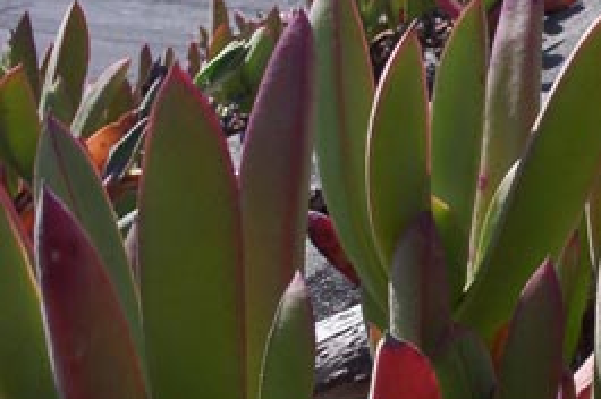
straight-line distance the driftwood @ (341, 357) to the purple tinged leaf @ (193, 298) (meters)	0.157
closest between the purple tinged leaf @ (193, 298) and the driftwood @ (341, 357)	purple tinged leaf
